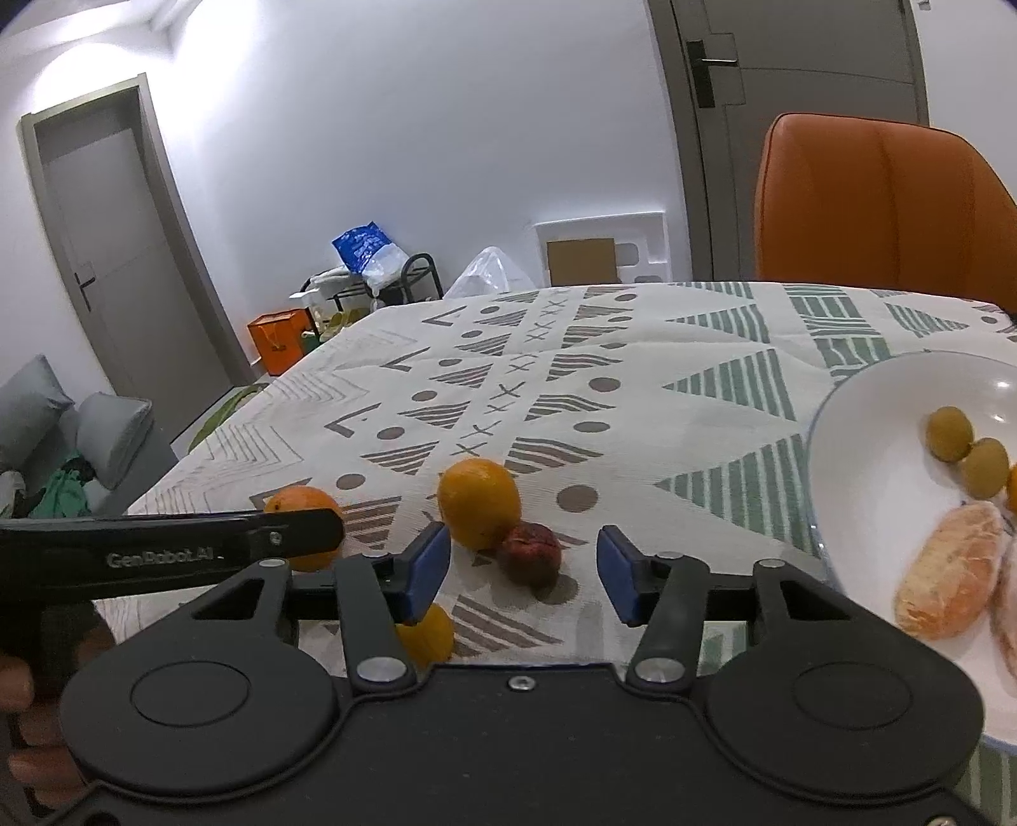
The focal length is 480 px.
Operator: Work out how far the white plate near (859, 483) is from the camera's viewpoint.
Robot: The camera is 156 mm from the white plate near (859, 483).
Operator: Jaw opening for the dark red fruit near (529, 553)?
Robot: Looks like 24 mm.
